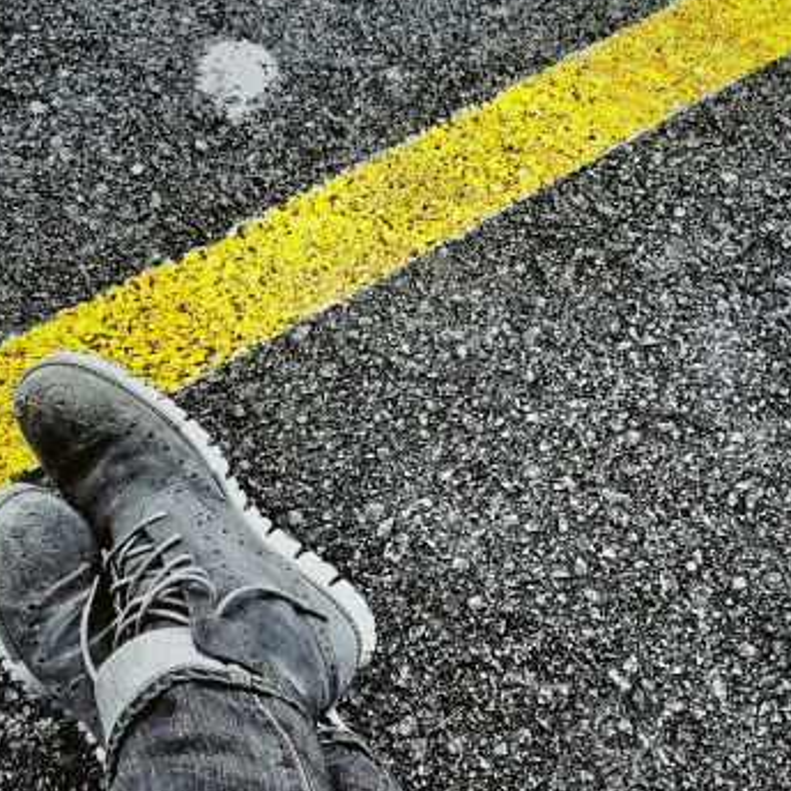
Question: Between the point at (102, 444) and the shoe sole near (240, 502), what's the distance, in centimeters? Digits only.
Answer: 9.1

Question: Let me know the depth of the gray suede sneaker near (192, 527). Use centimeters. Digits only.
Answer: 88.4

Question: What's the depth of the shoe sole near (240, 502) in this frame, in centimeters? Digits only.
Answer: 91.4

